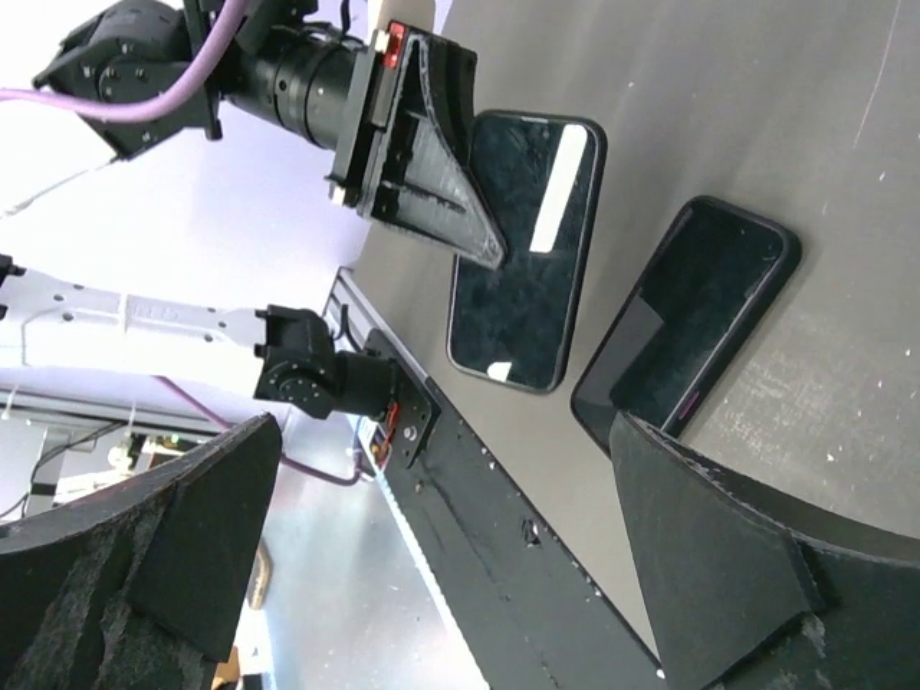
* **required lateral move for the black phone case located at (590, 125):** Right
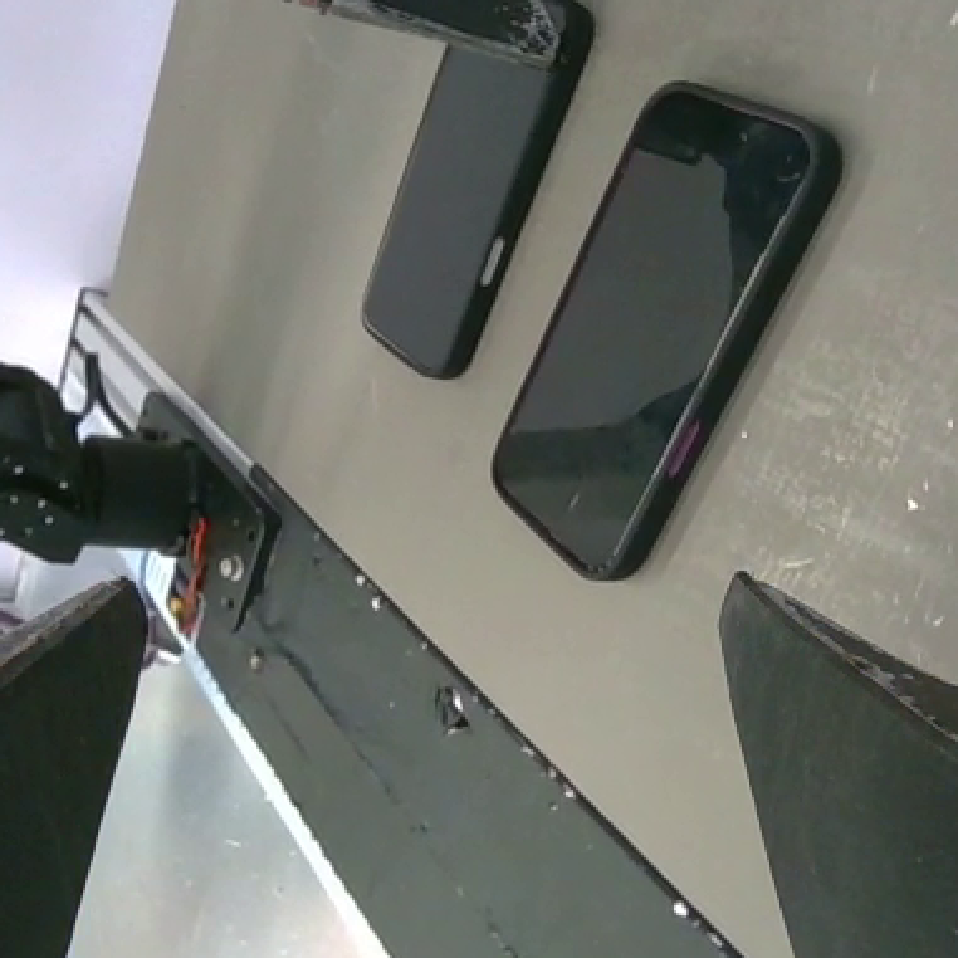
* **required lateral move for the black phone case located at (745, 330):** Right
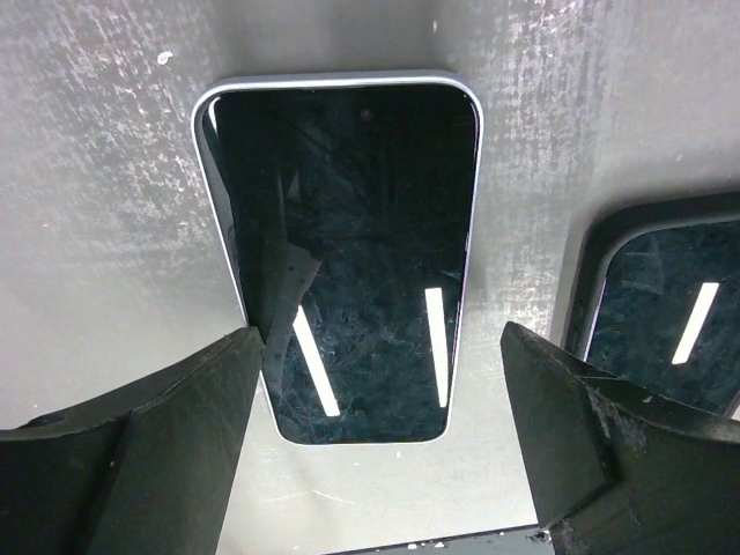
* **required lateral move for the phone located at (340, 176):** Left
